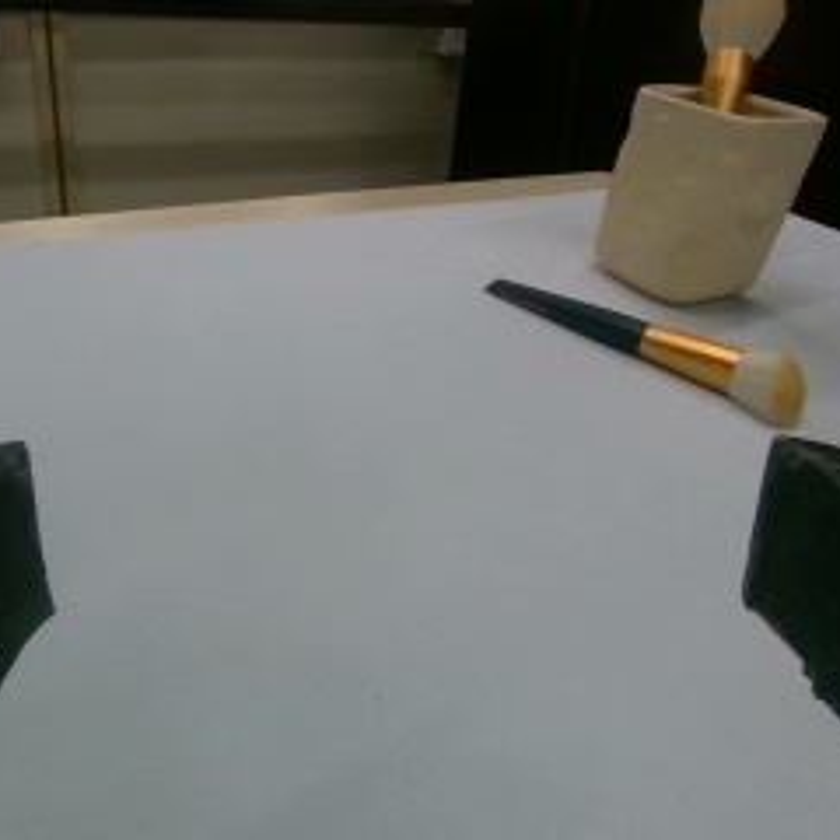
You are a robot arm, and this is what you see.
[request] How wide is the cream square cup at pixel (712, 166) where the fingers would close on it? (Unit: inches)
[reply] About 3.7 inches
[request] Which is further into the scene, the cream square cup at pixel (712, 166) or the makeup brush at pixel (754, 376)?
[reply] The cream square cup
